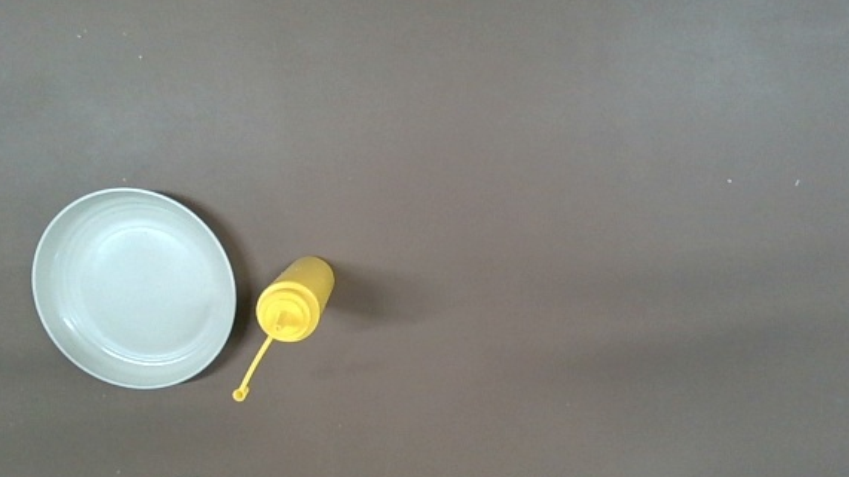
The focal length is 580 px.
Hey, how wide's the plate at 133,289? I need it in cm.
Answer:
approx. 20.0 cm
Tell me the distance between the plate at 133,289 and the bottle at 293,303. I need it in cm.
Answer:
approx. 24.3 cm
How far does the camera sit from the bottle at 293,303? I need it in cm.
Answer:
approx. 42.2 cm
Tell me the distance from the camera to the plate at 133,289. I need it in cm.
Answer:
approx. 57.1 cm
